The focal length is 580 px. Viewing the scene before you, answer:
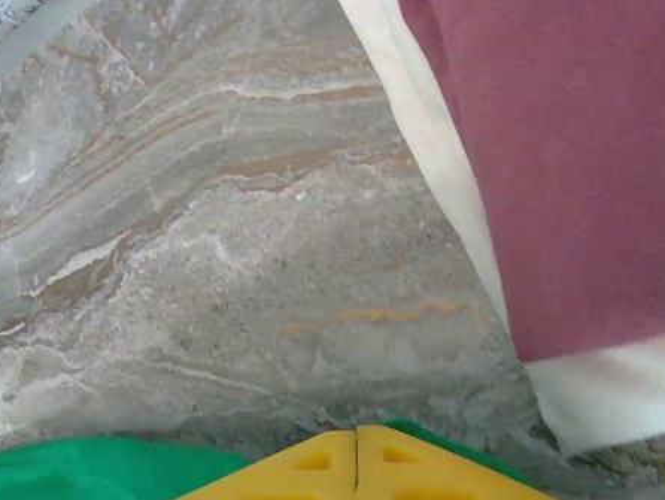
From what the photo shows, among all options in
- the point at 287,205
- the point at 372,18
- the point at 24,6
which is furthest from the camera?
the point at 24,6

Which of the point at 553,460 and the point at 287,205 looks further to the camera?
the point at 287,205

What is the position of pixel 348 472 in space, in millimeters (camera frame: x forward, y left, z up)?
(76, -2, -29)

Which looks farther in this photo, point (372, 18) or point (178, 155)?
point (178, 155)

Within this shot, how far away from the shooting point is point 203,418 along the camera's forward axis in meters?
0.22

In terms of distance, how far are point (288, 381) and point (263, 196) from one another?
0.06m

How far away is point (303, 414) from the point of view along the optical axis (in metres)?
0.19

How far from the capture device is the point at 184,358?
0.727 feet

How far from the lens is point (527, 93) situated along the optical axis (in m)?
0.12

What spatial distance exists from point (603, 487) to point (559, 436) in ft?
0.06

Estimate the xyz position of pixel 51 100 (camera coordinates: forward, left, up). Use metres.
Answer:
(0.270, 0.130, 0.069)

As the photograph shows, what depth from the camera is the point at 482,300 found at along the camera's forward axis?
16.4 cm

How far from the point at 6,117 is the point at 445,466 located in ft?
0.95

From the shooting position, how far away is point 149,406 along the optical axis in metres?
0.23

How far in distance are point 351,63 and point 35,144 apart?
17.0cm

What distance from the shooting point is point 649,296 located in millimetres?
111

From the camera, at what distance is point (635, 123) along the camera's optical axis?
4.17 inches

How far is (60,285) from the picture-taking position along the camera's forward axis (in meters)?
0.26

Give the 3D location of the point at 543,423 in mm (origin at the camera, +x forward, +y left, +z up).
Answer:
(156, -57, -47)

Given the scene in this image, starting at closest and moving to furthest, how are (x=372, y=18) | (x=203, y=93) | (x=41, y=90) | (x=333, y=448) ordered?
(x=333, y=448)
(x=372, y=18)
(x=203, y=93)
(x=41, y=90)

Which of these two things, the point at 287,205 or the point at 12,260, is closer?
the point at 287,205

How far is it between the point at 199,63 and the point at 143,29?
37mm
